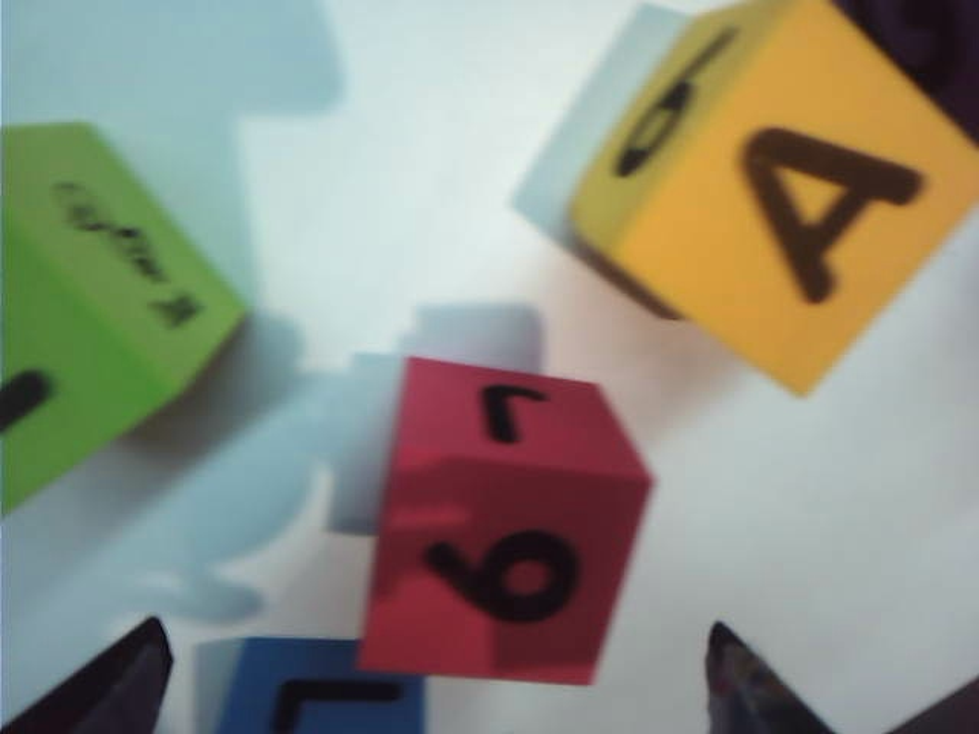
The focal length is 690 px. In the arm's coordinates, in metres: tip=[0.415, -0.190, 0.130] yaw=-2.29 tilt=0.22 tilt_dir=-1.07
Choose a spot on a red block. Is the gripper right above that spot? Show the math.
Red block: at (505, 522)
Where the gripper would land: (438, 528)
Gap right in the picture: about 0.012 m
Gap up in the picture: about 0.000 m
Picture right, in the arm's axes = (cos(yaw), sin(yaw)) = (cos(-2.29), sin(-2.29)) = (-0.659, -0.752)
Picture up, in the arm's axes = (-sin(yaw), cos(yaw)) = (0.752, -0.659)
Move = gap right * picture right + gap up * picture up = 0.012 * (-0.659, -0.752) + 0.000 * (0.752, -0.659) = (-0.008, -0.009) m
Target = tip + move = (0.415, -0.190) + (-0.008, -0.009) = (0.407, -0.199) m
Distance to move = sqrt((-0.008)^2 + (-0.009)^2) = 0.012 m
Lined up (within 0.02 m)? 0.012 < 0.02, so yes
